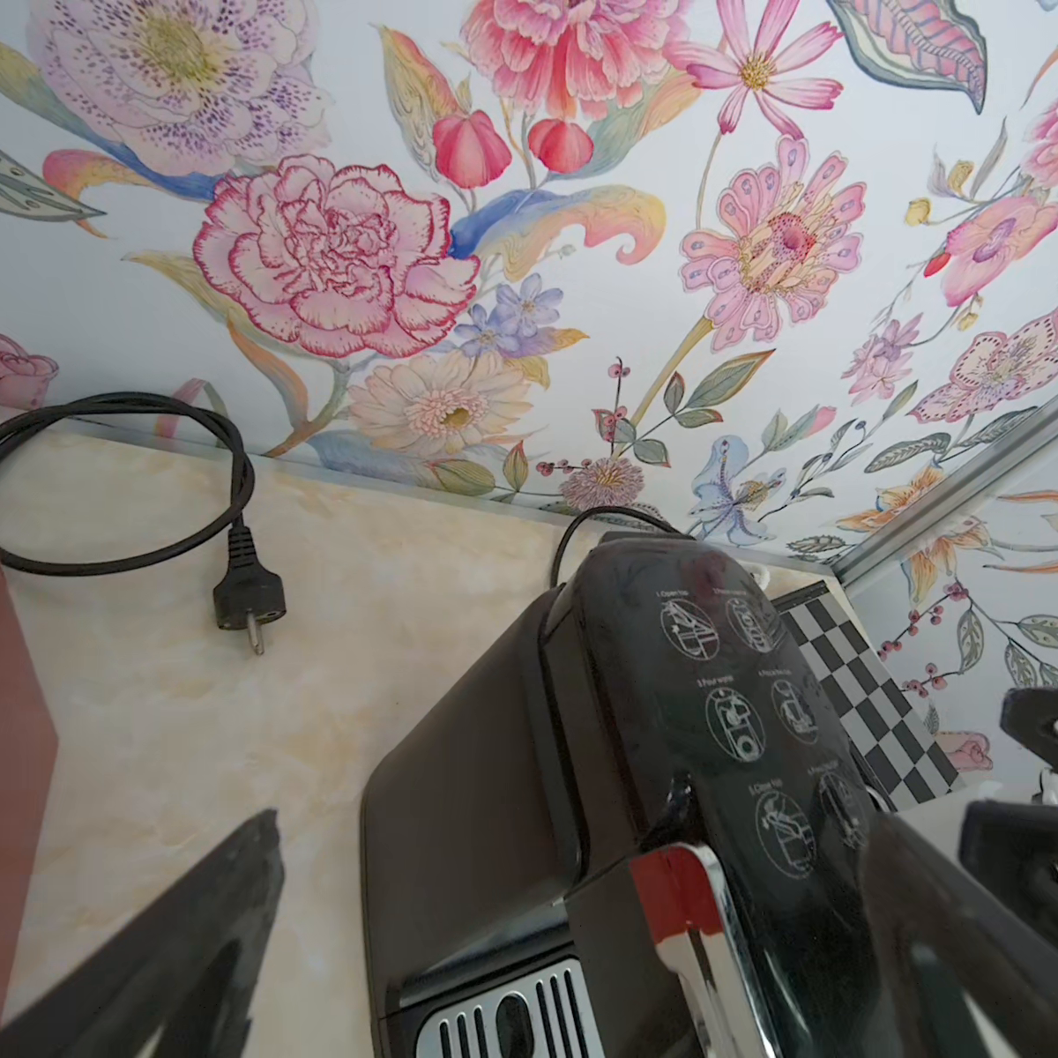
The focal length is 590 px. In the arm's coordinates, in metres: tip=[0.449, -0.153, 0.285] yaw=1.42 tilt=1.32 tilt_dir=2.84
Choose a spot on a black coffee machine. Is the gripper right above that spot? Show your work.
Black coffee machine: pixel (615, 813)
Going straight down, the gripper lands at: (247, 1055)
Offset right in the image ~ 0.053 m
Offset up in the image ~ 0.037 m
Image right, in the arm's axes = (cos(yaw), sin(yaw)) = (cos(1.42), sin(1.42)) = (0.150, 0.989)
Image up, in the arm's axes = (-sin(yaw), cos(yaw)) = (-0.989, 0.150)
Move = offset right * image right + offset up * image up = 0.053 * (0.150, 0.989) + 0.037 * (-0.989, 0.150) = (-0.029, 0.058) m
New position = tip + move = (0.449, -0.153) + (-0.029, 0.058) = (0.420, -0.095) m
Length of the move = sqrt((-0.029)**2 + 0.058**2) = 0.065 m
Lined up (within 0.02 m)? 0.065 >= 0.02, so no
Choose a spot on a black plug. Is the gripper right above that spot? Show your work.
Black plug: pixel (251, 589)
Going straight down, the gripper lands at: (247, 1055)
Offset right in the image ~ -0.075 m
Offset up in the image ~ 0.186 m
Image right, in the arm's axes = (cos(yaw), sin(yaw)) = (cos(1.42), sin(1.42)) = (0.150, 0.989)
Image up, in the arm's axes = (-sin(yaw), cos(yaw)) = (-0.989, 0.150)
Move = offset right * image right + offset up * image up = -0.075 * (0.150, 0.989) + 0.186 * (-0.989, 0.150) = (-0.195, -0.046) m
New position = tip + move = (0.449, -0.153) + (-0.195, -0.046) = (0.254, -0.199) m
Length of the move = sqrt((-0.195)**2 + (-0.046)**2) = 0.200 m
Lined up (within 0.02 m)? 0.200 >= 0.02, so no
